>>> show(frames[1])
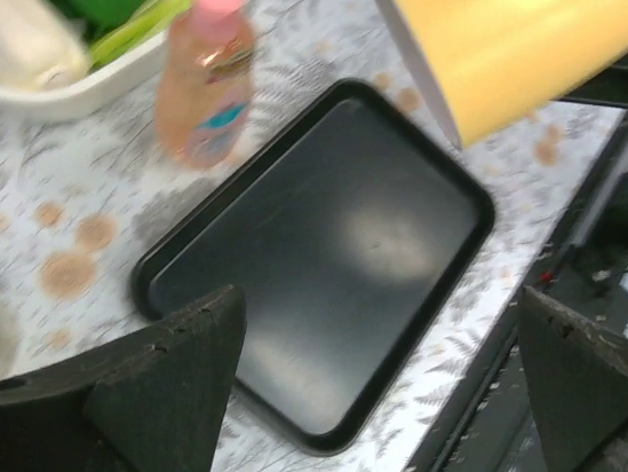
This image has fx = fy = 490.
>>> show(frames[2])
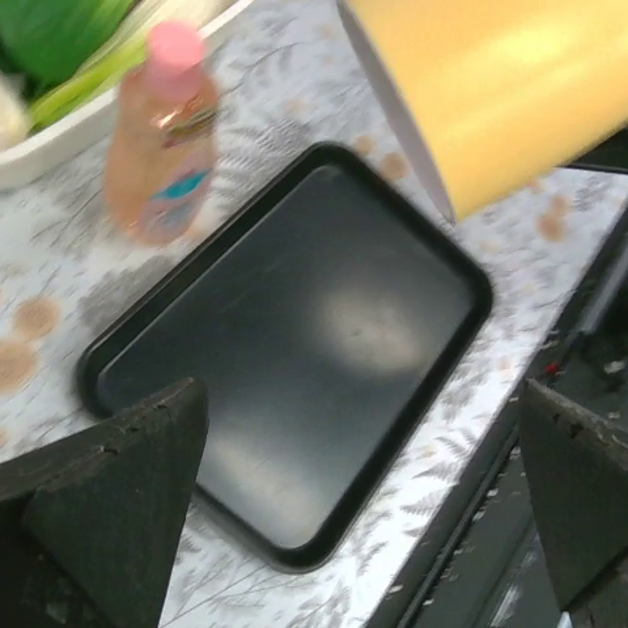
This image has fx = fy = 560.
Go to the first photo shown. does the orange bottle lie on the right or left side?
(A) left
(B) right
A

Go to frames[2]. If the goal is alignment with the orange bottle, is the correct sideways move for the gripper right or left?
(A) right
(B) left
B

